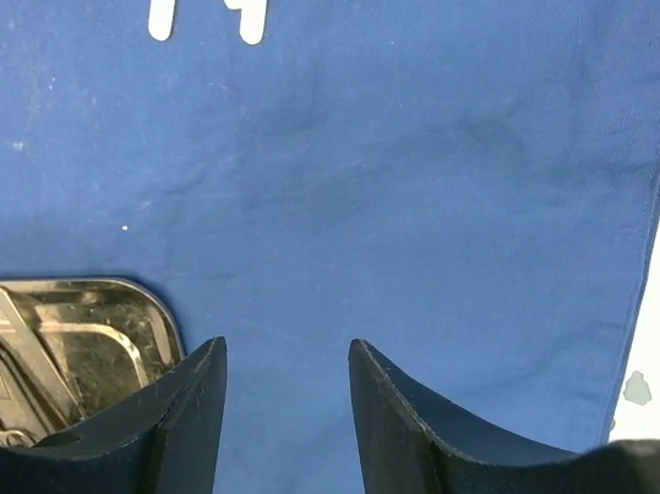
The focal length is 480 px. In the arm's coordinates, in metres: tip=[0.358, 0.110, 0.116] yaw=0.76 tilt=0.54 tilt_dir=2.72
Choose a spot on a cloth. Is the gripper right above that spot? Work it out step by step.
Cloth: pixel (421, 174)
Spot straight below the gripper: (333, 255)
Error right in the picture ≈ 0.039 m
Error up in the picture ≈ 0.042 m
Picture right, in the arm's axes = (cos(yaw), sin(yaw)) = (cos(0.76), sin(0.76)) = (0.725, 0.689)
Picture up, in the arm's axes = (-sin(yaw), cos(yaw)) = (-0.689, 0.725)
Move = error right × picture right + error up × picture up = 0.039 × (0.725, 0.689) + 0.042 × (-0.689, 0.725) = (-0.001, 0.057) m
Goal = tip + move = (0.358, 0.110) + (-0.001, 0.057) = (0.357, 0.167) m
Length of the move = √((-0.001)² + 0.057²) = 0.057 m
Lined up (within 0.02 m)? 0.057 ≥ 0.02, so no
